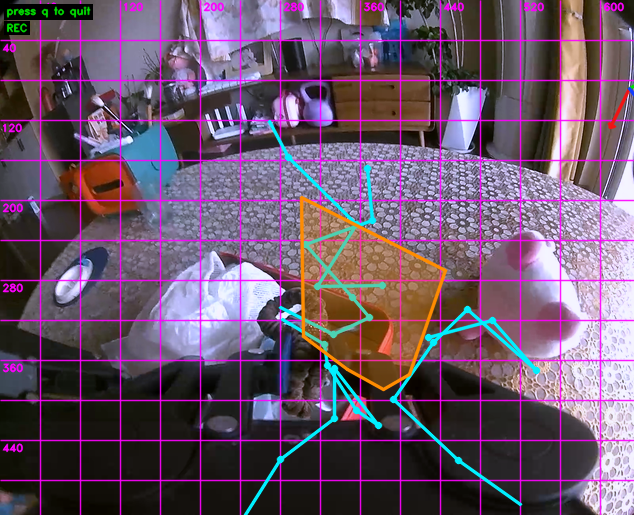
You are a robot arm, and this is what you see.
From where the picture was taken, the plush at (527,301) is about 0.180 m away.
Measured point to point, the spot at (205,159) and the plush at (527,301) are 1.929 m apart.
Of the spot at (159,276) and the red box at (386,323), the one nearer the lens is the red box at (386,323).
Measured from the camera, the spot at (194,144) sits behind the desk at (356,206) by 1.309 m.
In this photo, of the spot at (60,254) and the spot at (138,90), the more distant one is the spot at (138,90).
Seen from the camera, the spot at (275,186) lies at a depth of 0.481 m.
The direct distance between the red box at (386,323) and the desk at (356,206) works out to 0.241 m.
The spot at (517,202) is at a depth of 0.368 m.
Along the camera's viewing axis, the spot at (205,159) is 1.742 m out.
